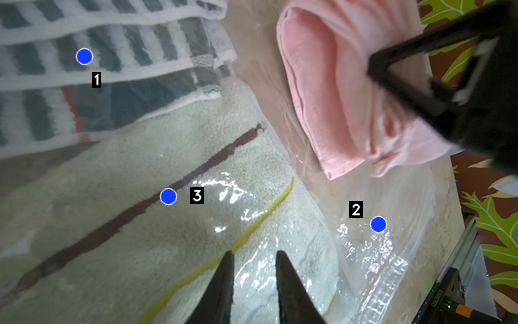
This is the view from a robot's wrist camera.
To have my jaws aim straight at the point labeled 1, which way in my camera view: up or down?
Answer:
up
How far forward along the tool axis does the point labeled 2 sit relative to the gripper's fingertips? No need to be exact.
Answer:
about 132 mm
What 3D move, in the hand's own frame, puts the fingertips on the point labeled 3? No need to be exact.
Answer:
left: 55 mm; up: 19 mm; forward: 27 mm
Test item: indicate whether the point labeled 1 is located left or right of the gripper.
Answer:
left
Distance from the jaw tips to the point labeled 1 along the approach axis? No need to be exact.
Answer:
about 38 mm
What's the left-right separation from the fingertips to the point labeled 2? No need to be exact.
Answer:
right: 176 mm
